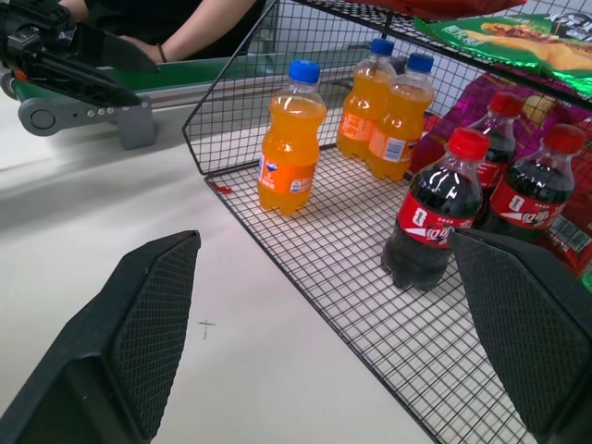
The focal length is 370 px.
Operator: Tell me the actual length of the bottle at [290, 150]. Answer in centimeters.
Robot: 15.4
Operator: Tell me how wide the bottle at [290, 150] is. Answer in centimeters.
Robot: 5.2
